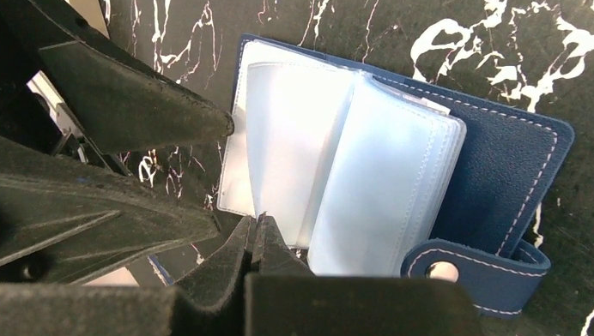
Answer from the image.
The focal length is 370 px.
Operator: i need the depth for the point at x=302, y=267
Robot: About 87 mm
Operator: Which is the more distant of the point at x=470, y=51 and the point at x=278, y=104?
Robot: The point at x=278, y=104
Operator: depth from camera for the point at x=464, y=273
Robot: About 117 mm
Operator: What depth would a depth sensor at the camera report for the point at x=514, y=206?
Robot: About 126 mm
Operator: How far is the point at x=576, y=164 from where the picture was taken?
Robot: About 124 mm
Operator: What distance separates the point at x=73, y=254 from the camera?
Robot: About 138 mm
